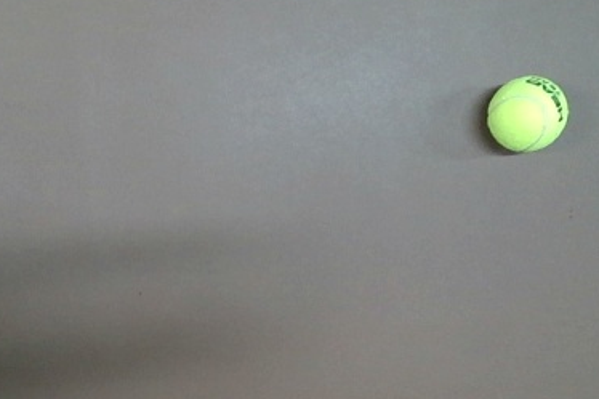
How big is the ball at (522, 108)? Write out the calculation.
Actual size ≈ 6.6 cm
Edge pixels: (501, 87), (554, 140)
Size in pixels = √((554 − 501)² + (140 − 87)²) = 75 px
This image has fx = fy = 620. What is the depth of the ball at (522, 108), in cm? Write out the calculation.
Depth = focal length × actual size / size in pixels = 620 × 6.6 / 75 = 54.6 cm
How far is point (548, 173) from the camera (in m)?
0.59
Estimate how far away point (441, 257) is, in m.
0.61
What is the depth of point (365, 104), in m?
0.59
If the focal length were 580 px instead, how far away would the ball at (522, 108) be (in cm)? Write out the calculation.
Depth = focal length × actual size / size in pixels = 580 × 6.6 / 75 = 51.0 cm
